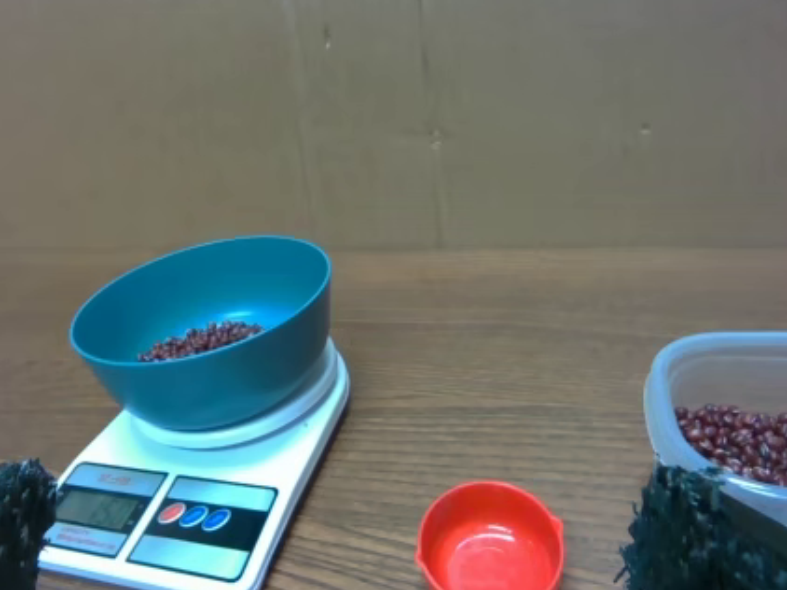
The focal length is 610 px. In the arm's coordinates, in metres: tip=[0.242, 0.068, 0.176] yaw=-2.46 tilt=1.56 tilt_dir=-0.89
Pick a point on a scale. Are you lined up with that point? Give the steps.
Scale: pixel (178, 501)
Going straight down, the gripper lands: below the image
Offset right in the image: about -0.124 m
Offset up in the image: about 0.180 m
Image right, in the arm's axes = (cos(yaw), sin(yaw)) = (cos(-2.46), sin(-2.46)) = (-0.777, -0.630)
Image up, in the arm's axes = (-sin(yaw), cos(yaw)) = (0.630, -0.777)
Move = offset right * image right + offset up * image up = -0.124 * (-0.777, -0.630) + 0.180 * (0.630, -0.777) = (0.210, -0.062) m
Goal = tip + move = (0.242, 0.068) + (0.210, -0.062) = (0.452, 0.006) m
Length of the move = sqrt(0.210^2 + (-0.062)^2) = 0.219 m
Lined up (within 0.02 m)? 0.219 >= 0.02, so no
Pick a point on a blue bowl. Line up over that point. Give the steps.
Blue bowl: pixel (252, 279)
Going straight down, the gripper lands: below the image
Offset right in the image: about -0.094 m
Offset up in the image: about 0.348 m
Image right, in the arm's axes = (cos(yaw), sin(yaw)) = (cos(-2.46), sin(-2.46)) = (-0.777, -0.630)
Image up, in the arm's axes = (-sin(yaw), cos(yaw)) = (0.630, -0.777)
Move = offset right * image right + offset up * image up = -0.094 * (-0.777, -0.630) + 0.348 * (0.630, -0.777) = (0.292, -0.211) m
Goal = tip + move = (0.242, 0.068) + (0.292, -0.211) = (0.534, -0.143) m
Length of the move = sqrt(0.292^2 + (-0.211)^2) = 0.360 m
Lined up already (within 0.02 m)? 0.360 >= 0.02, so no
